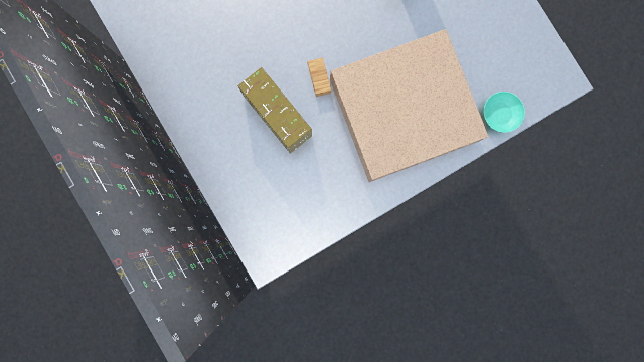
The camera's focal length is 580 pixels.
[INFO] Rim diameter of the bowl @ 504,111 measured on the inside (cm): 8
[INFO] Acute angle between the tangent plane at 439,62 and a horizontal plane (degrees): 0
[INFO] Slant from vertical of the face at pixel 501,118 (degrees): 90
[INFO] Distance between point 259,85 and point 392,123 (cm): 27
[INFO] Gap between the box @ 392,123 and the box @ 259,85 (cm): 8
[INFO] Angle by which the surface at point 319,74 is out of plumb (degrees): 90
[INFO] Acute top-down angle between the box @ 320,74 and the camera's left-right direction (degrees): 76
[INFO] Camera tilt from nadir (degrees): 4
